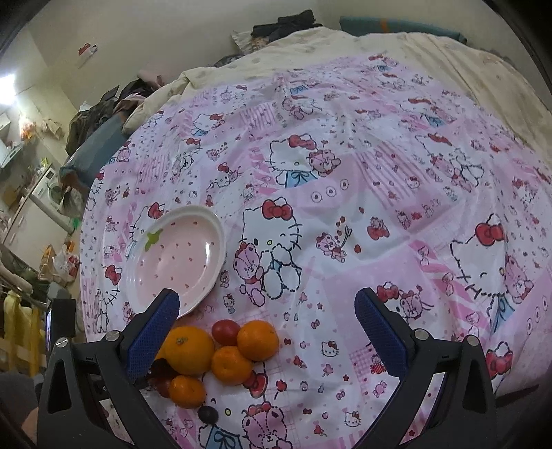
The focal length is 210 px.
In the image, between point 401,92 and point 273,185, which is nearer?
point 273,185

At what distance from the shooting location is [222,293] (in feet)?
0.839

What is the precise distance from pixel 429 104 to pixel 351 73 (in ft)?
0.919

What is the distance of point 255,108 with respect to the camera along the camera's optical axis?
47.5cm

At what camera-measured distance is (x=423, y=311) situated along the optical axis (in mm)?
157

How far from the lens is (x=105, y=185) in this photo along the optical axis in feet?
1.468

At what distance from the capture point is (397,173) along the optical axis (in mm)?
250

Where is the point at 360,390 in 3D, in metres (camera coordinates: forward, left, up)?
(0.143, -0.086, -0.149)

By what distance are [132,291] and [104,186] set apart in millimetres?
355

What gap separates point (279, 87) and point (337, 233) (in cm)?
43.1

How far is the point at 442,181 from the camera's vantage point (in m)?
0.214

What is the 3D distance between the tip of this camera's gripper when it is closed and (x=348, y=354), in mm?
120

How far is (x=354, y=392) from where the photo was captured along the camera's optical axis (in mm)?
144

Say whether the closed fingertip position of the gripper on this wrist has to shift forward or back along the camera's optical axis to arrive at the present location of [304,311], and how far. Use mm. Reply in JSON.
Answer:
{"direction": "forward", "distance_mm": 80}

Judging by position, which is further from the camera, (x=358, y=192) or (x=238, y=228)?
(x=238, y=228)

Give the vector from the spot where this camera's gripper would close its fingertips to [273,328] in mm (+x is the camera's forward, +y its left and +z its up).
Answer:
(72, -4, -64)

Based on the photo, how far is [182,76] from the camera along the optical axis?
2.652 feet

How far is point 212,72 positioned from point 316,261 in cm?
90.7

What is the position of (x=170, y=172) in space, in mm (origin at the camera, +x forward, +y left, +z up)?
(473, 240, 143)

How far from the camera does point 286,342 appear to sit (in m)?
0.197

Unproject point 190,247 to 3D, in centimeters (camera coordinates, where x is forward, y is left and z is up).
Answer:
(32.4, 12.2, -2.8)

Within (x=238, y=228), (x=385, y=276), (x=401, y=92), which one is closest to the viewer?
(x=385, y=276)

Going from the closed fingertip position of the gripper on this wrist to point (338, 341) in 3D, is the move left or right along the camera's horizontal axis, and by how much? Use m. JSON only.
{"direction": "right", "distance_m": 0.068}

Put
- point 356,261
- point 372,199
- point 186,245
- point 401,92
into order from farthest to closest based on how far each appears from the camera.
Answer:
point 401,92 → point 186,245 → point 372,199 → point 356,261

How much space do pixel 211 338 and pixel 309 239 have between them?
0.555 feet

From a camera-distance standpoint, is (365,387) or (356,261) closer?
(365,387)

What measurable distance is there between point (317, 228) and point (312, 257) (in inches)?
1.63
